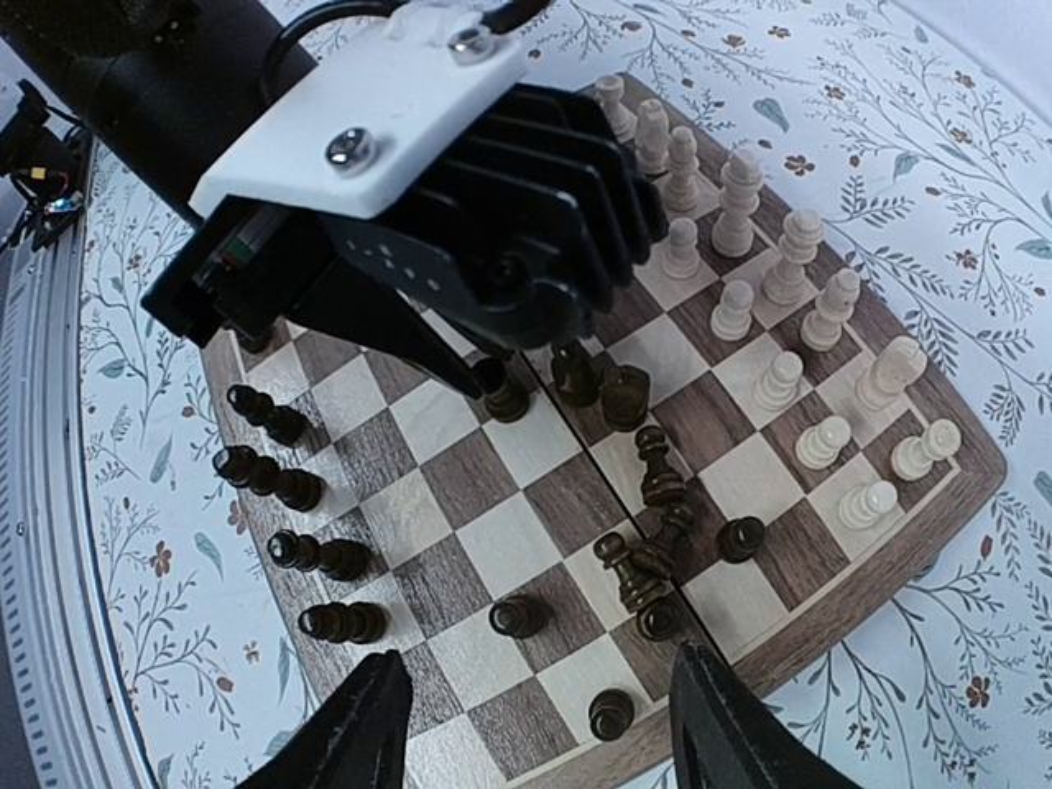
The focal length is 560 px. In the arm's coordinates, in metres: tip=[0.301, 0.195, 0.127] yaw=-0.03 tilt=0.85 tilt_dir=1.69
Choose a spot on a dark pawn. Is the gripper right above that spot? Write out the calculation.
Dark pawn: at (612, 714)
Spot straight below the gripper: (582, 645)
Error right in the image ≈ 0.012 m
Error up in the image ≈ -0.021 m
Image right, in the arm's axes = (cos(yaw), sin(yaw)) = (cos(-0.03), sin(-0.03)) = (1.000, -0.030)
Image up, in the arm's axes = (-sin(yaw), cos(yaw)) = (0.030, 1.000)
Move = error right × image right + error up × image up = 0.012 × (1.000, -0.030) + (-0.021) × (0.030, 1.000) = (0.011, -0.021) m
Goal = tip + move = (0.301, 0.195) + (0.011, -0.021) = (0.312, 0.174) m
Distance to move = √(0.011² + (-0.021)²) = 0.024 m
Lined up (within 0.02 m)? 0.024 ≥ 0.02, so no
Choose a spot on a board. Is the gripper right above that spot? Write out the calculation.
Board: at (477, 510)
Spot straight below the gripper: (582, 645)
Error right in the image ≈ -0.038 m
Error up in the image ≈ 0.051 m
Image right, in the arm's axes = (cos(yaw), sin(yaw)) = (cos(-0.03), sin(-0.03)) = (1.000, -0.030)
Image up, in the arm's axes = (-sin(yaw), cos(yaw)) = (0.030, 1.000)
Move = error right × image right + error up × image up = -0.038 × (1.000, -0.030) + 0.051 × (0.030, 1.000) = (-0.036, 0.052) m
Goal = tip + move = (0.301, 0.195) + (-0.036, 0.052) = (0.265, 0.247) m
Distance to move = √((-0.036)² + 0.052²) = 0.063 m
Lined up (within 0.02 m)? 0.063 ≥ 0.02, so no
